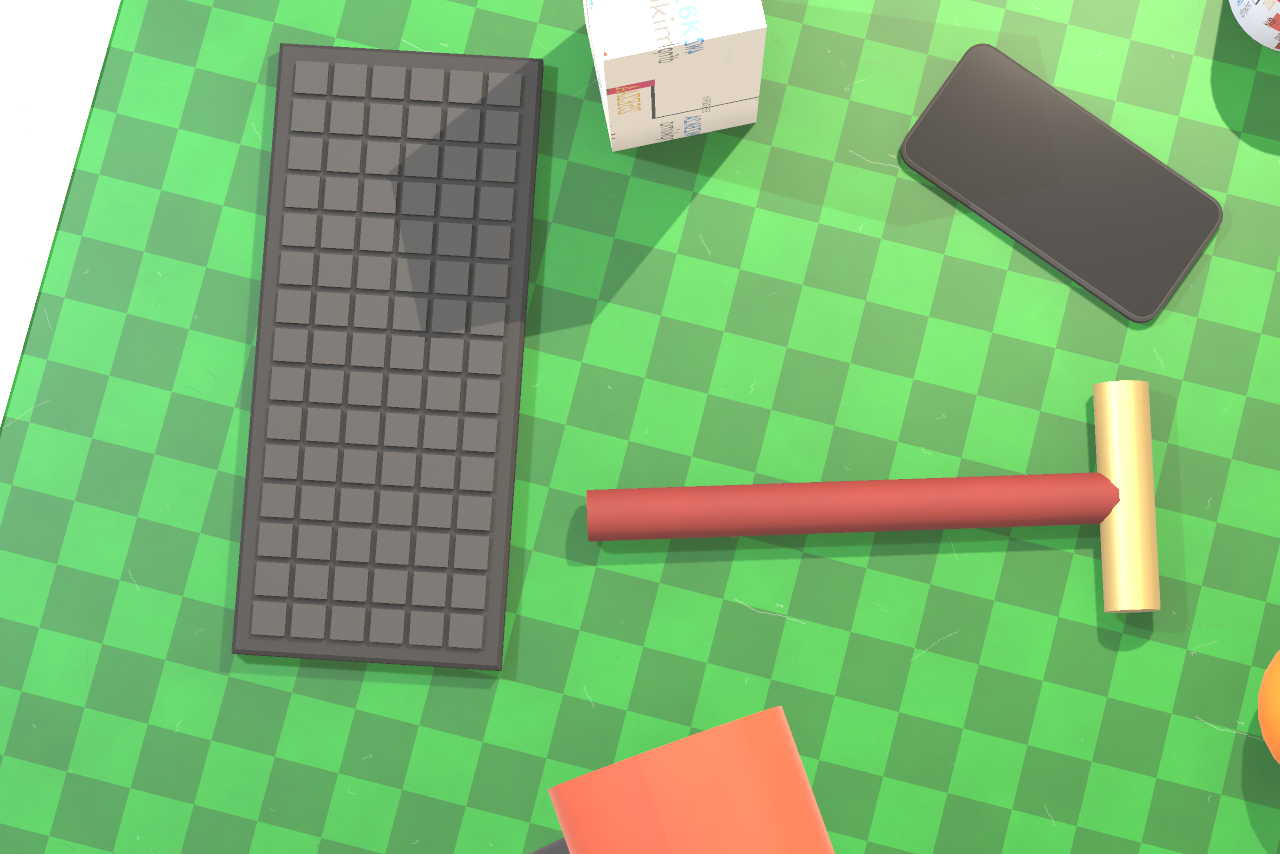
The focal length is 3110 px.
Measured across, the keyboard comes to 0.4 feet.
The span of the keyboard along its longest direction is 1.0 feet.
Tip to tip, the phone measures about 0.5 feet.
